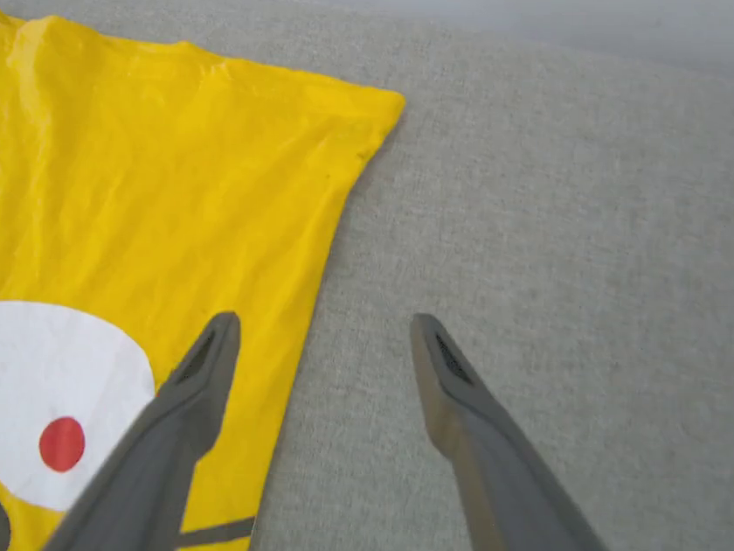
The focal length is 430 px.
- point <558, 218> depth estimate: 0.20m.
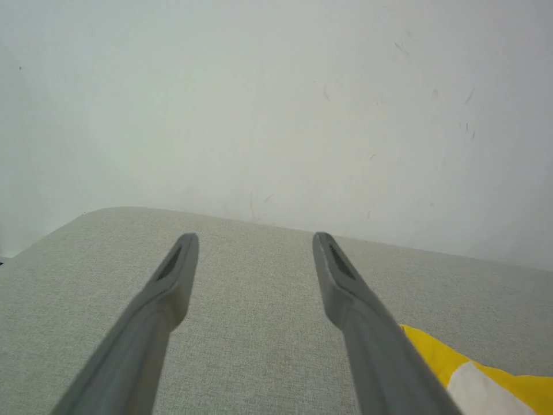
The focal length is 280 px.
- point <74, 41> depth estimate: 0.55m.
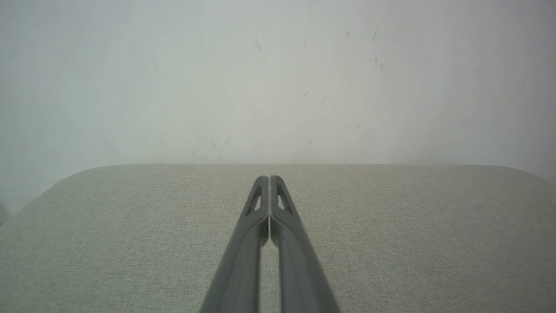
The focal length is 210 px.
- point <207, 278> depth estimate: 0.21m.
